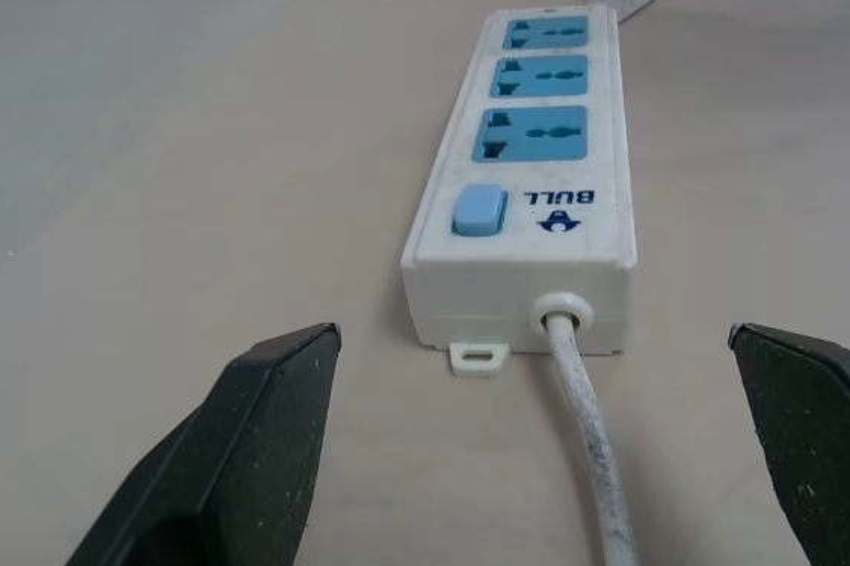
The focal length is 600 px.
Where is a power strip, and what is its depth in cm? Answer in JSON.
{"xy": [523, 234], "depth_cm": 14.0}
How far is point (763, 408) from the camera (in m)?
0.09
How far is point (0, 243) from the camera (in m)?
0.22
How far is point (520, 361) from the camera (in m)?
0.16
